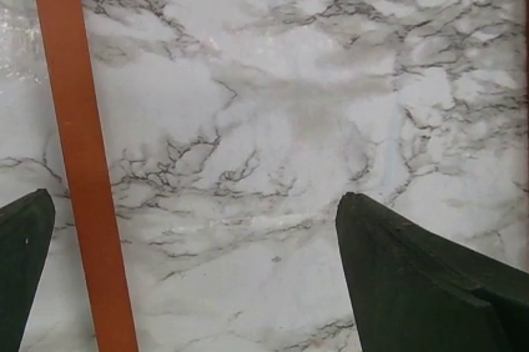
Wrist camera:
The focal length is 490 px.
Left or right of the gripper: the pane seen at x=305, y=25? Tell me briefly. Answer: Pretty sure it's right.
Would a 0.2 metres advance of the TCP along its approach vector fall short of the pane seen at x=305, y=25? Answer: No
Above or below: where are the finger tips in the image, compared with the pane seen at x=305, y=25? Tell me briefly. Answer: In the image, the finger tips are below the pane seen at x=305, y=25.
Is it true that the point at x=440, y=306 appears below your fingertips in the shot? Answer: Yes.
